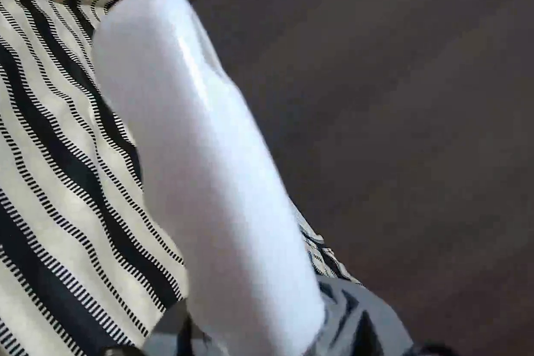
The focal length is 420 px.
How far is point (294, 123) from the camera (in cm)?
108.9
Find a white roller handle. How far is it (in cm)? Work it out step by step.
Pixel: (214, 190)
Edge pixels: (154, 219), (276, 170)
Size in the image = √((276 − 154)² + (219 − 170)²) = 131 px
Physical size ≈ 2.9 cm
Depth = focal length × physical size ÷ size in the image = 420 × 2.9 ÷ 131 = 9.3 cm
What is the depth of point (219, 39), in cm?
106.4
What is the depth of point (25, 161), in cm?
17.4
